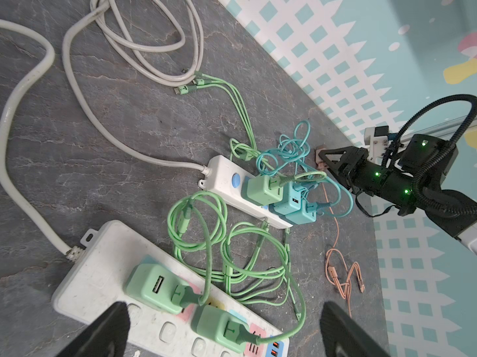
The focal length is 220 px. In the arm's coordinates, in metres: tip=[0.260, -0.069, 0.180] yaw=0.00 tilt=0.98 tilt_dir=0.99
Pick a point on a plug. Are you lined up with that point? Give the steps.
Plug: pixel (152, 286)
Where the gripper would land, going straight down: (135, 293)
Gap right in the image ≈ 0.010 m
Gap up in the image ≈ 0.005 m
Image right, in the arm's axes = (cos(yaw), sin(yaw)) = (cos(0.00), sin(0.00)) = (1.000, 0.000)
Image up, in the arm's axes = (-sin(yaw), cos(yaw)) = (0.000, 1.000)
Move = gap right × image right + gap up × image up = 0.010 × (1.000, 0.000) + 0.005 × (0.000, 1.000) = (0.010, 0.005) m
New position = tip + move = (0.260, -0.069) + (0.010, 0.005) = (0.270, -0.064) m
Distance to move = √(0.010² + 0.005²) = 0.011 m
Lined up (within 0.02 m)? 0.011 < 0.02, so yes
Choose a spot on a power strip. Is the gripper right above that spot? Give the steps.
Power strip: pixel (117, 247)
Where the gripper would land, going straight down: (135, 293)
Gap right in the image ≈ -0.007 m
Gap up in the image ≈ 0.034 m
Image right, in the arm's axes = (cos(yaw), sin(yaw)) = (cos(0.00), sin(0.00)) = (1.000, 0.000)
Image up, in the arm's axes = (-sin(yaw), cos(yaw)) = (0.000, 1.000)
Move = gap right × image right + gap up × image up = -0.007 × (1.000, 0.000) + 0.034 × (0.000, 1.000) = (-0.007, 0.034) m
New position = tip + move = (0.260, -0.069) + (-0.007, 0.034) = (0.253, -0.035) m
Distance to move = √((-0.007)² + 0.034²) = 0.035 m
Lined up (within 0.02 m)? 0.035 ≥ 0.02, so no
